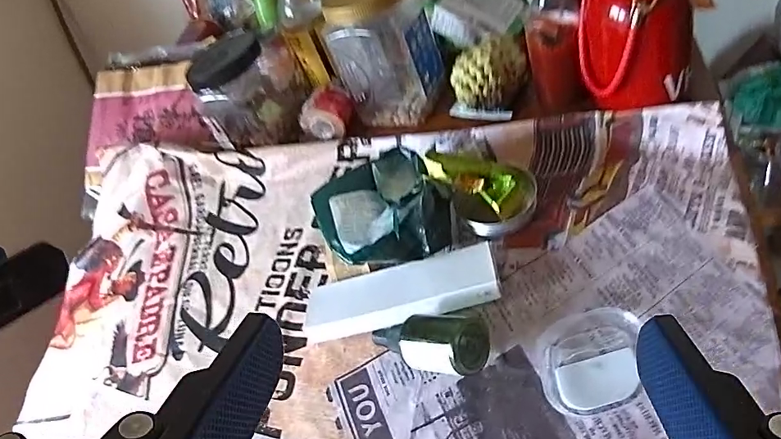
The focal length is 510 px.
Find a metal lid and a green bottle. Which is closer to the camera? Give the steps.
Metal lid: at (354, 2), depth ~ 46.5 cm
Green bottle: at (431, 341), depth ~ 31.4 cm
Depths: 31.4 < 46.5
Closer: green bottle
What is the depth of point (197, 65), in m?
0.492
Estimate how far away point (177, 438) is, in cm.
7.1
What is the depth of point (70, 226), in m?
0.878
